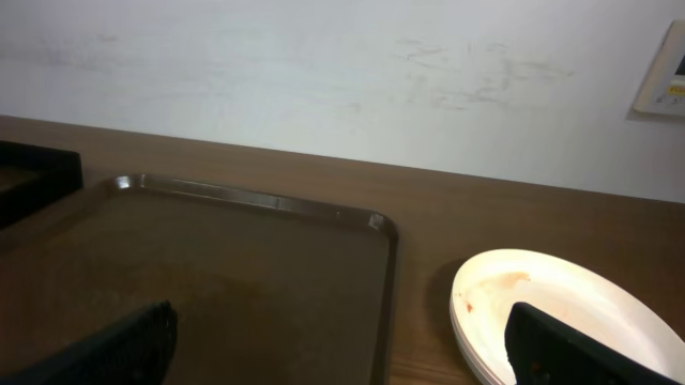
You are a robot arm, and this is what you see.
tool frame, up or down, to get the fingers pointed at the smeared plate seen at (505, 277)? down
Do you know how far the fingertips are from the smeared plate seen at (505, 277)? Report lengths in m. 0.309
